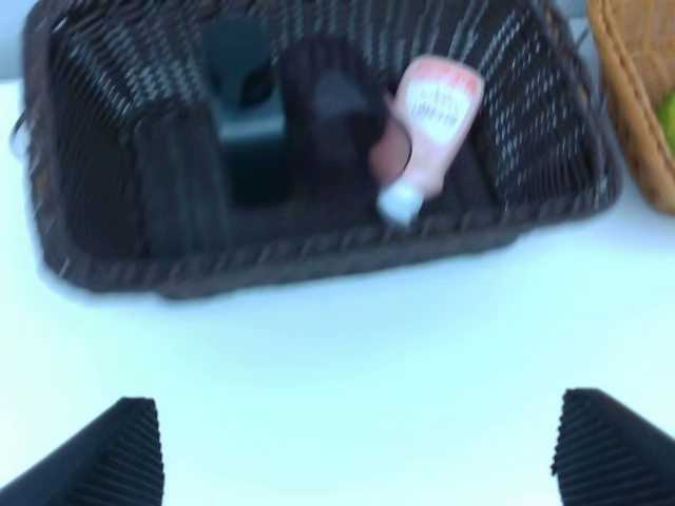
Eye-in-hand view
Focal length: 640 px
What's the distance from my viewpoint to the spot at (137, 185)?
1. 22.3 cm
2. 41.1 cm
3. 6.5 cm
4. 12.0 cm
2. 41.1 cm

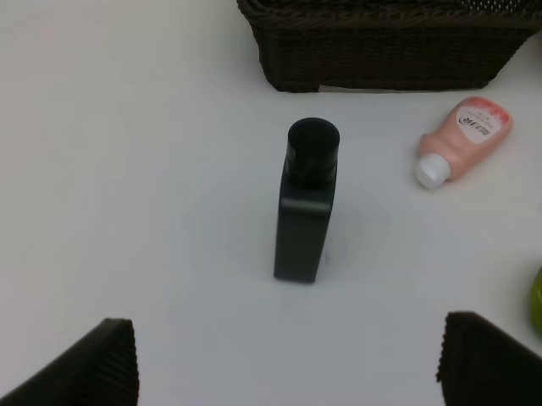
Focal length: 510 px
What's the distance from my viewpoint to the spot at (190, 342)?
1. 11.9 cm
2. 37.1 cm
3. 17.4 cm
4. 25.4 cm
2. 37.1 cm

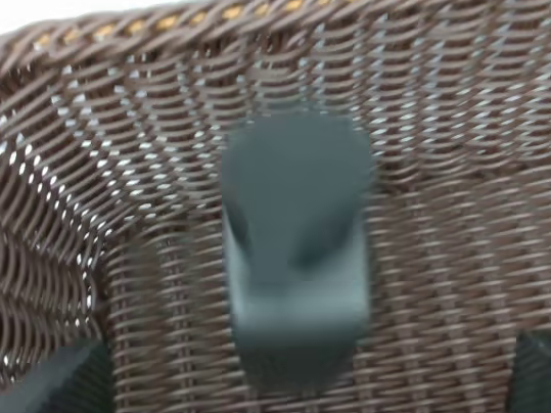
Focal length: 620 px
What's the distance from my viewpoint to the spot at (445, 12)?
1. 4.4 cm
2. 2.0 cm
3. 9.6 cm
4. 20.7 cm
4. 20.7 cm

